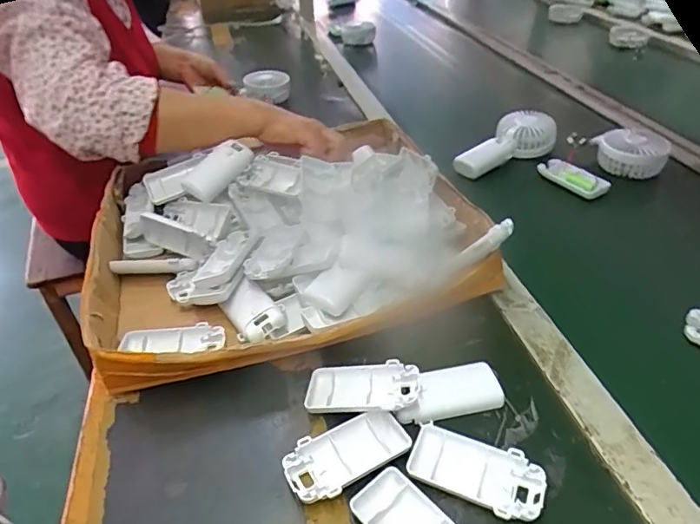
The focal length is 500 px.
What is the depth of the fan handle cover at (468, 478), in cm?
37.5
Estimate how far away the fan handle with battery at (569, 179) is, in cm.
70.1
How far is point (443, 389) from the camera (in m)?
0.421
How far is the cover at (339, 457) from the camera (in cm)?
38.9
